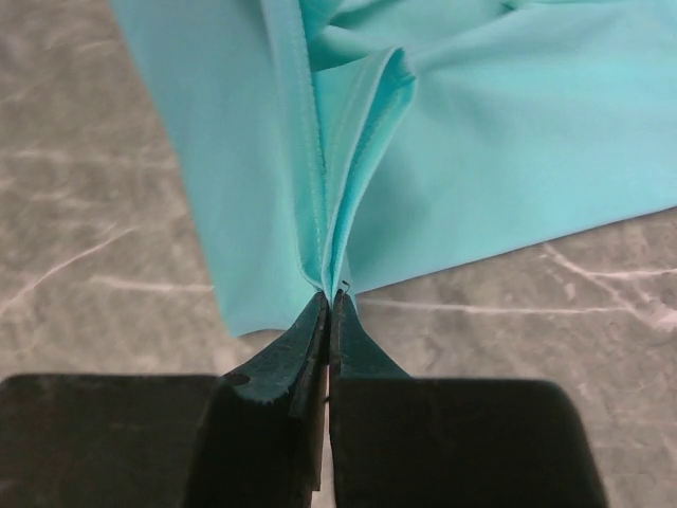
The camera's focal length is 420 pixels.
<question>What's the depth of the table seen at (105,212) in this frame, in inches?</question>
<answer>That's 10.6 in.</answer>
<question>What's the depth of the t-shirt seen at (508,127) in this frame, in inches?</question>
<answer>That's 8.8 in.</answer>
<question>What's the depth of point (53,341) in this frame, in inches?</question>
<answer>That's 11.2 in.</answer>
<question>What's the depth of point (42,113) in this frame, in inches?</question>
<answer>That's 10.6 in.</answer>
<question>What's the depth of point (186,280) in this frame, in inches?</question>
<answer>That's 10.5 in.</answer>
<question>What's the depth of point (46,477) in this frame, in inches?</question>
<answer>That's 1.2 in.</answer>
